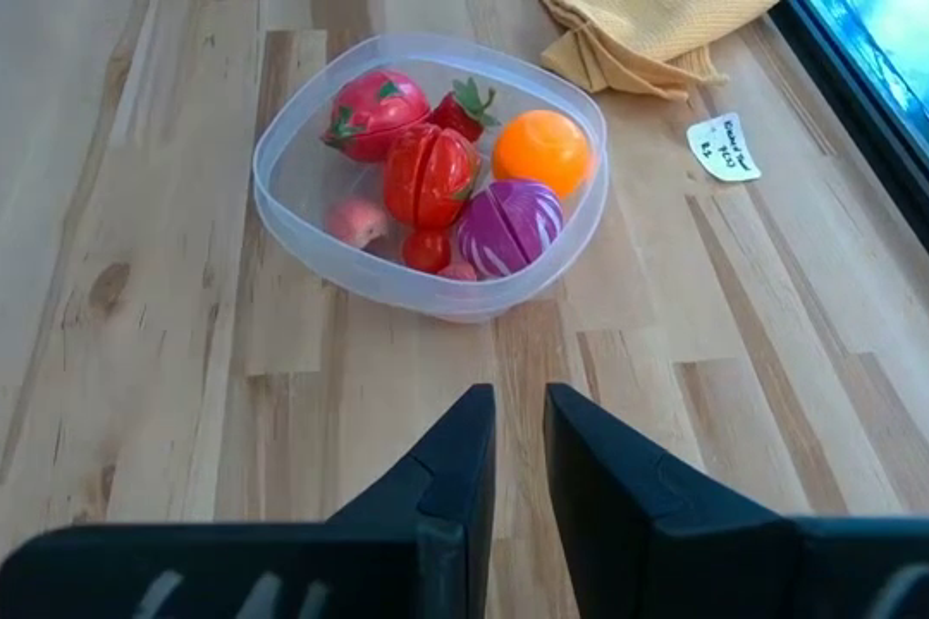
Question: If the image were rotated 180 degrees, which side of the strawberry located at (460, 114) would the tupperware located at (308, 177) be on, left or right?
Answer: Right

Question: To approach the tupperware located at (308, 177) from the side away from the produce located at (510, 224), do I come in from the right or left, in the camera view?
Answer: Left

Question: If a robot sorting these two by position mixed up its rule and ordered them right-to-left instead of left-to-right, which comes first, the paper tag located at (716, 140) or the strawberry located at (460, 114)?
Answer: The paper tag

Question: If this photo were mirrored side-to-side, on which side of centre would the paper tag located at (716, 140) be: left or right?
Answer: Left

